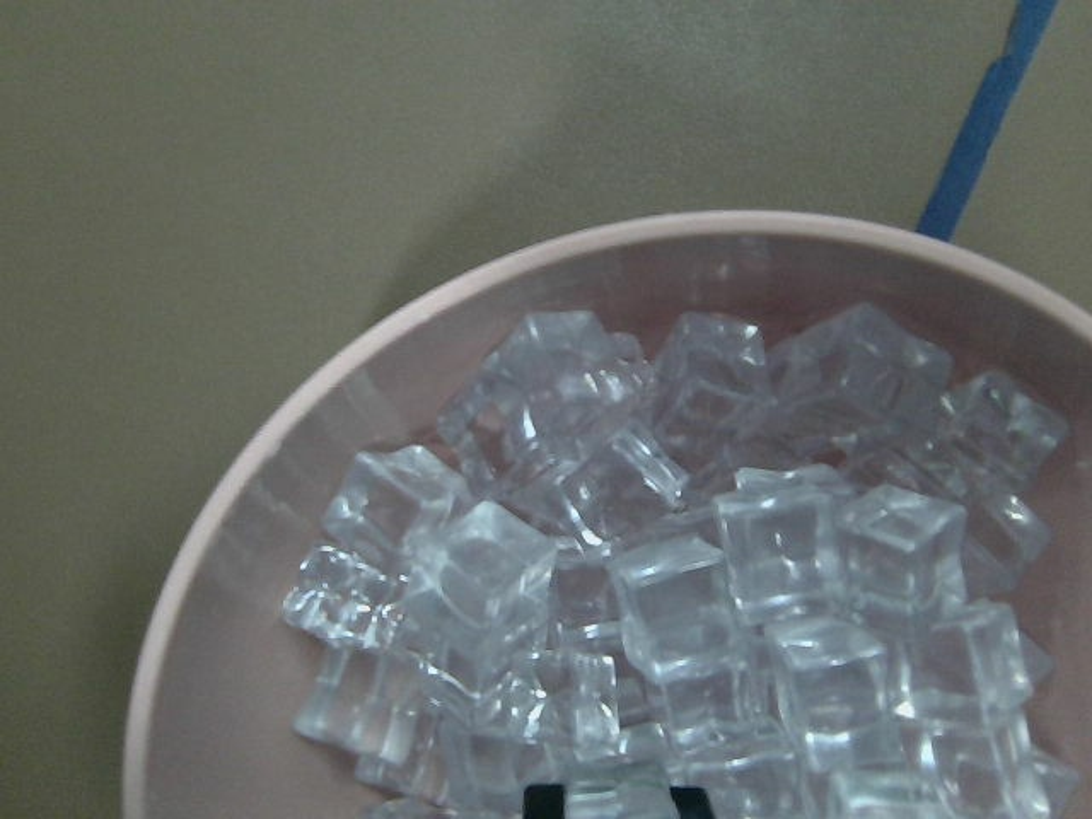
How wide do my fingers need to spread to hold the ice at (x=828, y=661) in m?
~0.022 meters
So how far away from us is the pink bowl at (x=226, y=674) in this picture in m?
~0.151 meters
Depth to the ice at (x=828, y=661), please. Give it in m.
~0.163 meters
